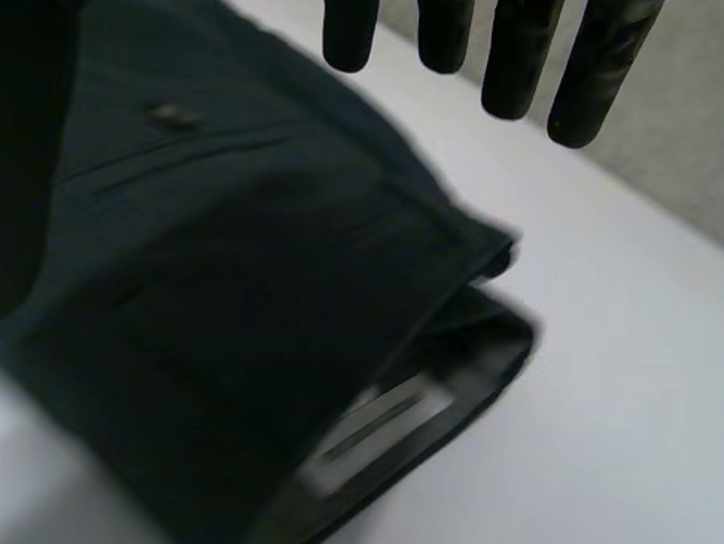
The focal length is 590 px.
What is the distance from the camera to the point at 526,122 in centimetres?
63.0

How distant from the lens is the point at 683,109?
1.908 feet

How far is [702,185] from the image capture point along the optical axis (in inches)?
23.55

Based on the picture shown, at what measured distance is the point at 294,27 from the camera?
587 mm

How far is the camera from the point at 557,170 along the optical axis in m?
0.573

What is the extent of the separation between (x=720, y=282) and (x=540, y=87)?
258 millimetres

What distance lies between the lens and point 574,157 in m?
0.614

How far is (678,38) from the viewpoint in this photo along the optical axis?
22.13 inches

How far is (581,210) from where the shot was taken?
1.746 ft

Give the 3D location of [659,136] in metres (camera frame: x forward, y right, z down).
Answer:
(0.599, 0.295, -0.135)

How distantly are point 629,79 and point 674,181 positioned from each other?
0.112 m

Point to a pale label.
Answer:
[373,429]

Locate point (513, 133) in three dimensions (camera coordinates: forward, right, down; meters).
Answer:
(0.592, 0.149, -0.137)

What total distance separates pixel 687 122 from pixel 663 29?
0.301 feet
